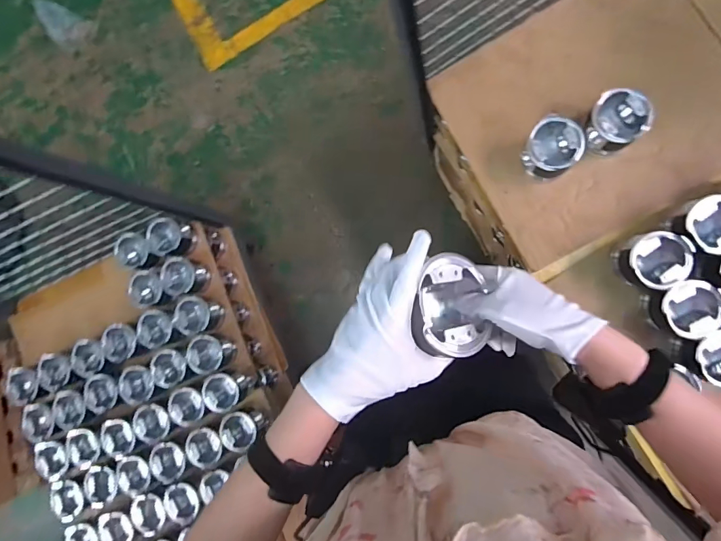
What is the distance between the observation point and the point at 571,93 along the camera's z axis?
79.6 centimetres

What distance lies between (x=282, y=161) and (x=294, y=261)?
1.216ft

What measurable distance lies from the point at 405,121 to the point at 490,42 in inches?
24.71

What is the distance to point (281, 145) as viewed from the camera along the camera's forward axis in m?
1.563

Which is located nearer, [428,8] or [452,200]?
[428,8]

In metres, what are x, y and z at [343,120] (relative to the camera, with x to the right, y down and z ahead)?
(-0.054, -0.529, 1.482)

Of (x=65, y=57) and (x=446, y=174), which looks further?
(x=65, y=57)

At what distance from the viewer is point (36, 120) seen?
1718mm

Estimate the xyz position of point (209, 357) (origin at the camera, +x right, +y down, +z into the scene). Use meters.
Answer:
(-0.400, 0.234, 1.157)

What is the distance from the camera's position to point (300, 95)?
1.543 metres

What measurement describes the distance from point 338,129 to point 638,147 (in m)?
0.986

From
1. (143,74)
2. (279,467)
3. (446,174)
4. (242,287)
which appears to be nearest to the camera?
(279,467)

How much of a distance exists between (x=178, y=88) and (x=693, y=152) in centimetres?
168.8

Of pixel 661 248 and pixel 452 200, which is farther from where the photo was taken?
pixel 452 200

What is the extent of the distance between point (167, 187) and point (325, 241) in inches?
26.68

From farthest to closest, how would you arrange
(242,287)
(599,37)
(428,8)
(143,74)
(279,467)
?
(143,74), (242,287), (599,37), (428,8), (279,467)

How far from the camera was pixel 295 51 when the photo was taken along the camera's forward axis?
1.543 m

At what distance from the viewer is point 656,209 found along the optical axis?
0.782m

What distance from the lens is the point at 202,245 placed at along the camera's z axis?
1226mm

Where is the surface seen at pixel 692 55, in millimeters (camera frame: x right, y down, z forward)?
(631, -409, 738)

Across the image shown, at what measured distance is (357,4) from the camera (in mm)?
1547

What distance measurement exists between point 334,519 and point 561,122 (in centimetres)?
73.7

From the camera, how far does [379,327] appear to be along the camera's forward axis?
364mm
